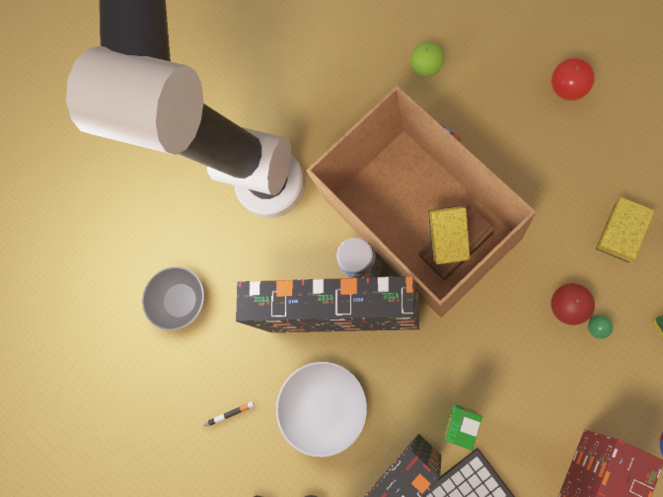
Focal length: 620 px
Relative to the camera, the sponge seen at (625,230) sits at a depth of 1.008 meters.
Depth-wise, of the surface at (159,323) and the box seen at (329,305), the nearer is the box seen at (329,305).
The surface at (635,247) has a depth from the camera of 0.999 meters.
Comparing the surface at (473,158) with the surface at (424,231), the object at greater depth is the surface at (424,231).
